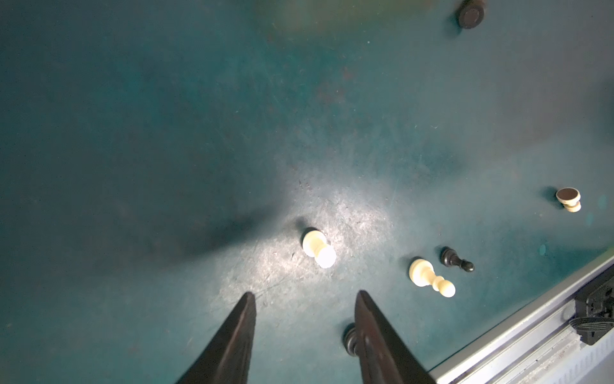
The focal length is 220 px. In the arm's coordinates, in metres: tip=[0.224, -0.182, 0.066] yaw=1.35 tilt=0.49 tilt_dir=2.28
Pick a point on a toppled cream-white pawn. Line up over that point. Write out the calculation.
Toppled cream-white pawn: pixel (316, 248)
Going straight down, the gripper lands at: (280, 258)
Offset right in the image ≈ 0.020 m
Offset up in the image ≈ 0.011 m
Image right, in the arm's axes = (cos(yaw), sin(yaw)) = (cos(1.35), sin(1.35)) = (0.219, 0.976)
Image up, in the arm's axes = (-sin(yaw), cos(yaw)) = (-0.976, 0.219)
Move = offset right × image right + offset up × image up = 0.020 × (0.219, 0.976) + 0.011 × (-0.976, 0.219) = (-0.006, 0.022) m
Target = tip + move = (0.224, -0.182) + (-0.006, 0.022) = (0.218, -0.160) m
Length of the move = √((-0.006)² + 0.022²) = 0.023 m
Lined up to begin with (within 0.02 m)? 0.023 ≥ 0.02, so no
